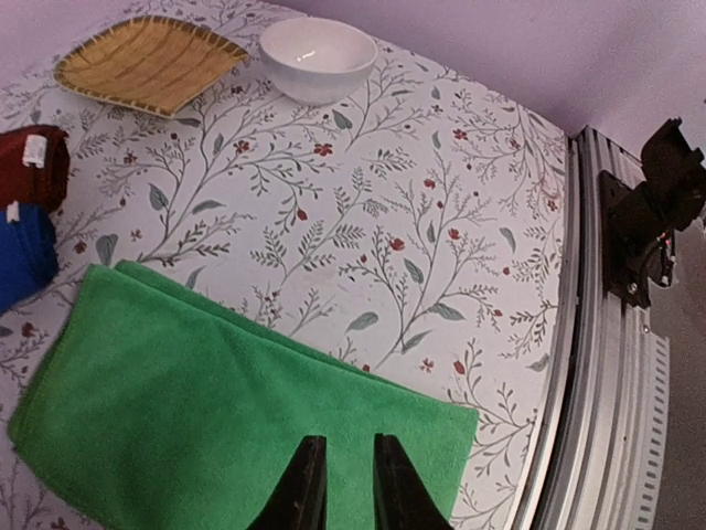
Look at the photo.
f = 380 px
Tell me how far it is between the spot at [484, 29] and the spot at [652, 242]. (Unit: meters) 0.368
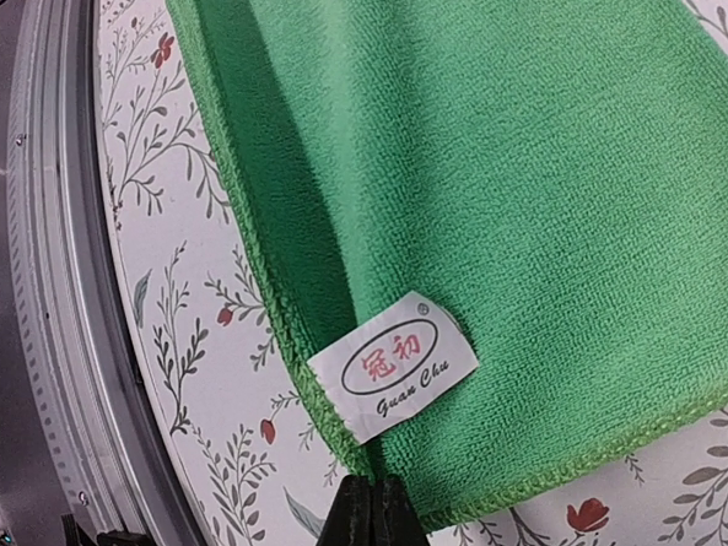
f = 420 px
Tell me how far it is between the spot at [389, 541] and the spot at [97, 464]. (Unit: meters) 0.222
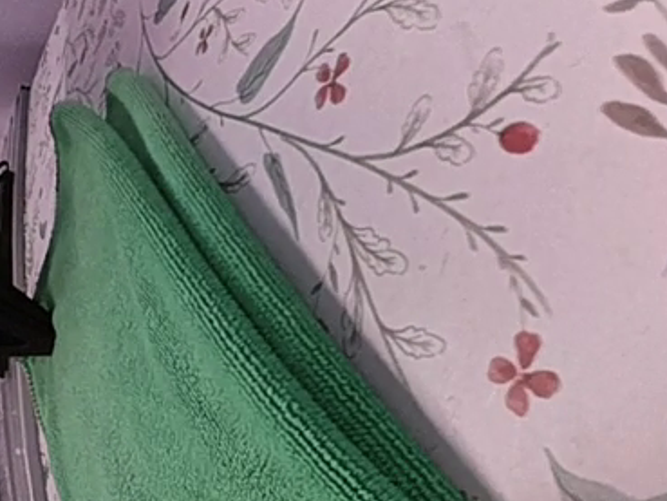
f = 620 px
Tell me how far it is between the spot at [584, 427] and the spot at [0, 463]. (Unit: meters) 0.515
